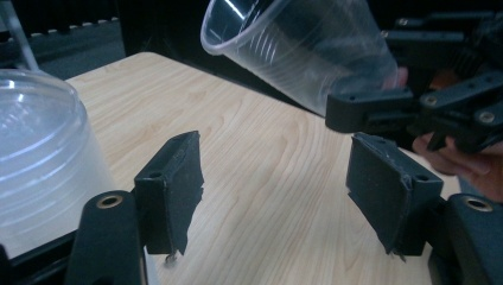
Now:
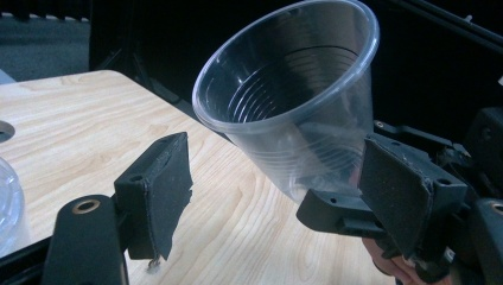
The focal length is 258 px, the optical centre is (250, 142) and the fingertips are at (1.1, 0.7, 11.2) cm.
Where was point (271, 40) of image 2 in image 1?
out of view
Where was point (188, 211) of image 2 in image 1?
[236, 163]
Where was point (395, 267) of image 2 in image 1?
[451, 164]
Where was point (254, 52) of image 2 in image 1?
out of view
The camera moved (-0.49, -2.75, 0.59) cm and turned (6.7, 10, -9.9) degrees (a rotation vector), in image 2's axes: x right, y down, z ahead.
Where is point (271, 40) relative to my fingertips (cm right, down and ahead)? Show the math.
Match in image 1: out of view, so can't triangulate
Depth ≈ 12.4 cm
Right of the camera = (x - centre x) · depth / focal length = (271 - 250) · 12.4 / 258 = 1.0 cm
Down from the camera = (y - centre y) · depth / focal length = (40 - 142) · 12.4 / 258 = -4.9 cm
Offset = (right, down, depth) - fingertips = (1.0, -4.9, 12.4) - (1.1, 0.7, 11.2) = (-0.1, -5.6, 1.2) cm
If I closed now, would that point be between the fingertips? no
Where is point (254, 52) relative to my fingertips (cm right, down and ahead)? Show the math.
Match in image 1: out of view, so can't triangulate
Depth ≈ 12.6 cm
Right of the camera = (x - centre x) · depth / focal length = (254 - 250) · 12.6 / 258 = 0.2 cm
Down from the camera = (y - centre y) · depth / focal length = (52 - 142) · 12.6 / 258 = -4.4 cm
Offset = (right, down, depth) - fingertips = (0.2, -4.4, 12.6) - (1.1, 0.7, 11.2) = (-0.9, -5.1, 1.4) cm
If I closed now, would that point be between the fingertips? no
